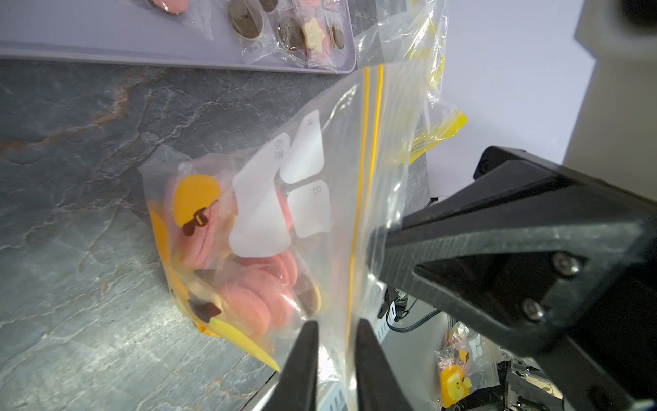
1. Given the gripper's current pointing direction, how far ahead of the fingertips is the lilac plastic tray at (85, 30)?
1: 5.9 cm
2: 11.1 cm
2
2. how much do we shift the wrist sideways to center the fingers on the ziploc bag at (407, 36)
1: left 10.8 cm
2: right 10.8 cm
2
3. How far up or down in the gripper frame must the TCP shift to be aligned with the lilac plastic tray?
1: down 11.2 cm
2: up 11.2 cm
2
4. how much do we shift the wrist sideways to center the fingers on the lilac plastic tray
1: left 15.3 cm
2: right 15.3 cm
1
5. how far till the fingertips are even with the ziploc bag at (407, 36)
1: 18.0 cm
2: 59.9 cm
3: 32.8 cm
4: 9.9 cm
3
6. What is the up/down distance the TCP must travel in the tool frame to align with the ziploc bag at (407, 36)?
1: down 13.6 cm
2: up 13.6 cm
2
